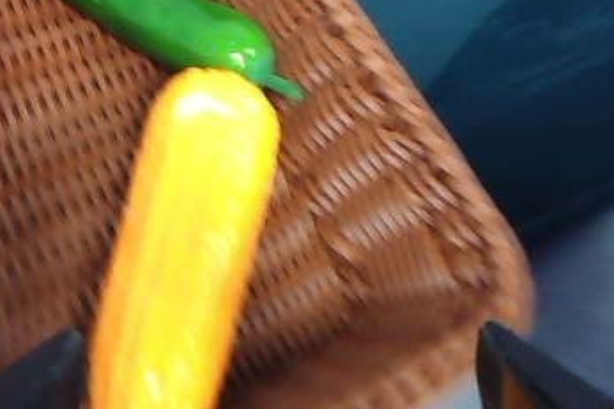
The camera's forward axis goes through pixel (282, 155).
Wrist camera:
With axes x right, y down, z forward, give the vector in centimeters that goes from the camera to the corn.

[-3.1, 3.1, 25.8]

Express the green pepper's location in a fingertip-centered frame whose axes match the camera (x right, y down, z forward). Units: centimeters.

[-5.0, -8.5, 19.0]

